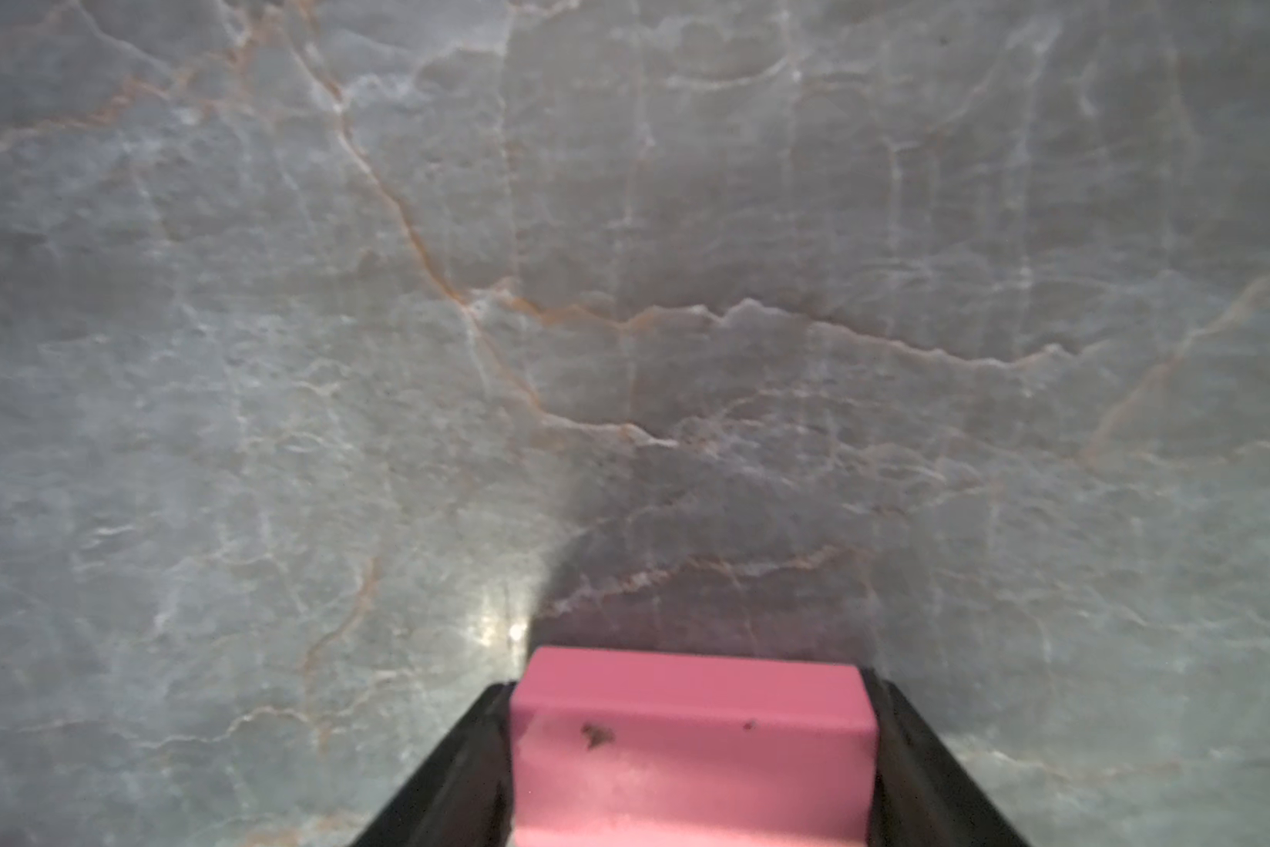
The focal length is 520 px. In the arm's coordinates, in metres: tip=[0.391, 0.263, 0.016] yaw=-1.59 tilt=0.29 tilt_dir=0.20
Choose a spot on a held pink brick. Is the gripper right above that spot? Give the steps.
Held pink brick: pixel (691, 774)
Spot straight below the gripper: (682, 722)
Gap right in the picture ~ 0.002 m
Gap up in the picture ~ 0.000 m
Picture right, in the arm's axes = (cos(yaw), sin(yaw)) = (cos(-1.59), sin(-1.59)) = (-0.019, -1.000)
Picture up, in the arm's axes = (-sin(yaw), cos(yaw)) = (1.000, -0.019)
Move = gap right * picture right + gap up * picture up = 0.002 * (-0.019, -1.000) + 0.000 * (1.000, -0.019) = (0.000, -0.002) m
Goal = tip + move = (0.391, 0.263) + (0.000, -0.002) = (0.391, 0.261) m
Length of the move = sqrt(0.000**2 + (-0.002)**2) = 0.002 m
Lined up (within 0.02 m)? 0.002 < 0.02, so yes
